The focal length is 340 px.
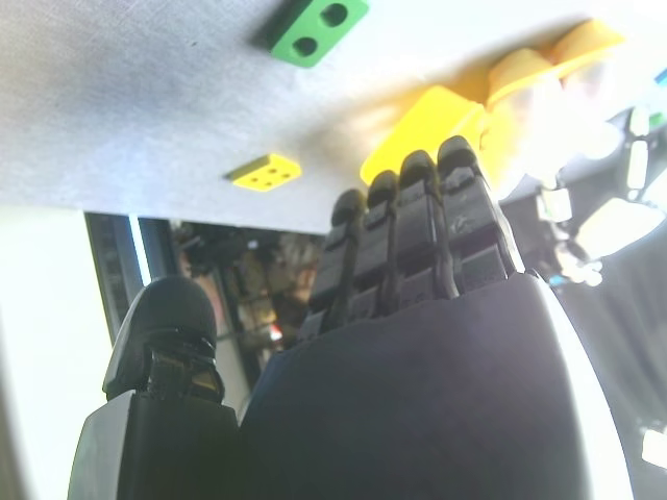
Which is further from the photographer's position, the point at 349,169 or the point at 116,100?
the point at 349,169

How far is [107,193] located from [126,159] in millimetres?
46

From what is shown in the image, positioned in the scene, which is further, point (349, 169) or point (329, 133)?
point (349, 169)

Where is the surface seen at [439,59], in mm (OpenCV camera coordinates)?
(47, -118, 195)

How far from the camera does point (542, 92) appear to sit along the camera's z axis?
20.0cm

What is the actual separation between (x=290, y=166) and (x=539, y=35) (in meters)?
0.182

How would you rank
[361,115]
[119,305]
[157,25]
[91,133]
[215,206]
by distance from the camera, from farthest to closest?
[119,305] → [215,206] → [361,115] → [91,133] → [157,25]

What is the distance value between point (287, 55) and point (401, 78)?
81mm

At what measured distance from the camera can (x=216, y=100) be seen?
0.176 metres

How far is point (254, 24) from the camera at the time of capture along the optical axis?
0.138 m

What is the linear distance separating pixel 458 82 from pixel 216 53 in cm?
15.0

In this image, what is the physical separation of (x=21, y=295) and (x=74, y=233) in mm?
90

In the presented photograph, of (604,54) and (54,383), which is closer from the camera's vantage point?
(604,54)

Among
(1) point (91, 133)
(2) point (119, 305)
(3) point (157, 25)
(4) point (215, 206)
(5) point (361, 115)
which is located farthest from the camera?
(2) point (119, 305)

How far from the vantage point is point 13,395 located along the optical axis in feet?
1.063

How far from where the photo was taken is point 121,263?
0.439 m

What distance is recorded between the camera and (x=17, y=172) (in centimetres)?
18.2

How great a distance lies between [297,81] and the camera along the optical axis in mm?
179

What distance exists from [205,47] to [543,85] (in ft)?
0.595

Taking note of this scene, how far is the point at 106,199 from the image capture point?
0.787 ft

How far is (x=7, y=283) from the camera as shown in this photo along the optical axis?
0.335 metres

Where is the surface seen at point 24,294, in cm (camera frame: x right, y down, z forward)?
(-34.2, 2.9, 34.6)

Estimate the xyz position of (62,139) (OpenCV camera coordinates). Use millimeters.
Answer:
(-147, -64, 168)
